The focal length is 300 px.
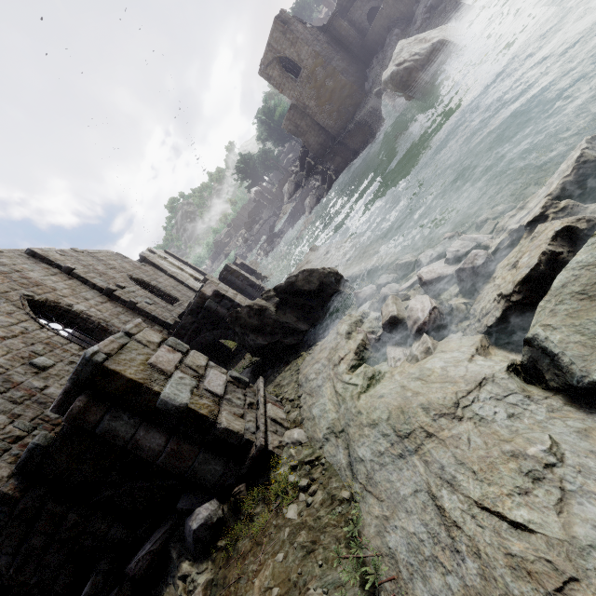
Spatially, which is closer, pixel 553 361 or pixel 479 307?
pixel 553 361

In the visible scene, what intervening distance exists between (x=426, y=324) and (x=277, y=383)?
4.58 meters

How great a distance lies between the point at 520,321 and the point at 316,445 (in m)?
3.66

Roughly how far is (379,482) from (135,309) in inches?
509

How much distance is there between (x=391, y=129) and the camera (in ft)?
56.6

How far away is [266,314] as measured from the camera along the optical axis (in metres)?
9.09

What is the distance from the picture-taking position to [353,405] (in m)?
4.73

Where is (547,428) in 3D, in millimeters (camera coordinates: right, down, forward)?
(2149, 1129, 2570)

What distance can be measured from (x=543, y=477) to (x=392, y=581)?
1689mm

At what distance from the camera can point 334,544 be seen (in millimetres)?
3422

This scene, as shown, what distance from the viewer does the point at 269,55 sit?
104 feet

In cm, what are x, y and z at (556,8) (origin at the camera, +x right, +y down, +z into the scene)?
(976, -1092, 1126)

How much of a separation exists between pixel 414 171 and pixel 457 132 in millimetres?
2173

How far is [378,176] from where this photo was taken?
19281mm

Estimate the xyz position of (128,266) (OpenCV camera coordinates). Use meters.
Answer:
(-10.85, -2.00, 19.12)

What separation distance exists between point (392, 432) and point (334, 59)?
37.6 metres

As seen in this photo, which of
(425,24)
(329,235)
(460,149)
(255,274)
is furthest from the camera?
(255,274)

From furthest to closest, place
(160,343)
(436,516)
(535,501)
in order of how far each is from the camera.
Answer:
1. (160,343)
2. (436,516)
3. (535,501)

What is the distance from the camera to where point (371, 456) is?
3832 millimetres

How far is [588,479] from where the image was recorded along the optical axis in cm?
204

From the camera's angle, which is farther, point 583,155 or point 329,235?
point 329,235

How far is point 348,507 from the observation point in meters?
3.82

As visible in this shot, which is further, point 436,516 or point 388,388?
point 388,388
